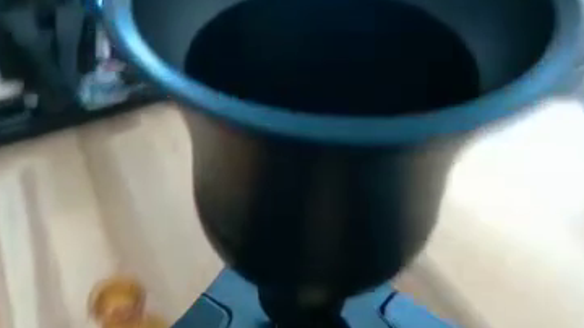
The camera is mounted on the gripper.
<question>What is the depth value of the spot at (356, 323)?</question>
<answer>Approximately 68 millimetres</answer>
<question>the depth at the spot at (171, 297)?</question>
<answer>Approximately 448 millimetres</answer>
<question>Say the depth of the spot at (388, 271).</question>
<answer>Approximately 71 millimetres</answer>
<question>What's the distance from my viewpoint to the spot at (115, 171)?</question>
<answer>Approximately 558 millimetres</answer>
<question>How far away does the spot at (370, 236) sit from the point where this was shot?</question>
<answer>Approximately 64 millimetres</answer>
